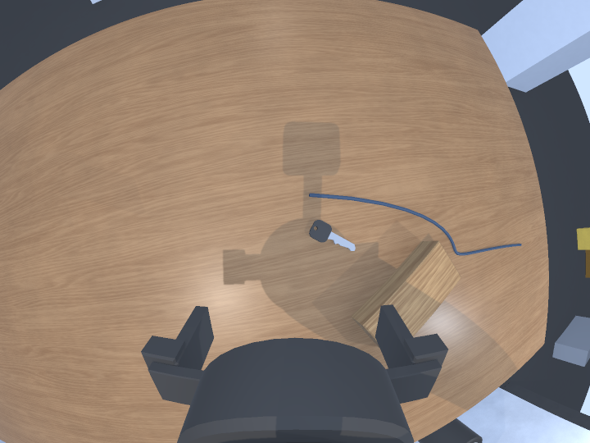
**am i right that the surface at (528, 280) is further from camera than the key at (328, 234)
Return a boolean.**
true

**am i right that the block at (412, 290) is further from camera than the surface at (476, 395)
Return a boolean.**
false

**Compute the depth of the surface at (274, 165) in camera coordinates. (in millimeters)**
Maybe 245 mm.

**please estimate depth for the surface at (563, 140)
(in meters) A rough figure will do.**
It's roughly 1.30 m from the lens.

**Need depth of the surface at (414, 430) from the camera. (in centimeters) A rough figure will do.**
Somewhere near 25 cm.

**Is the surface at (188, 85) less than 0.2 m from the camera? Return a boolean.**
false

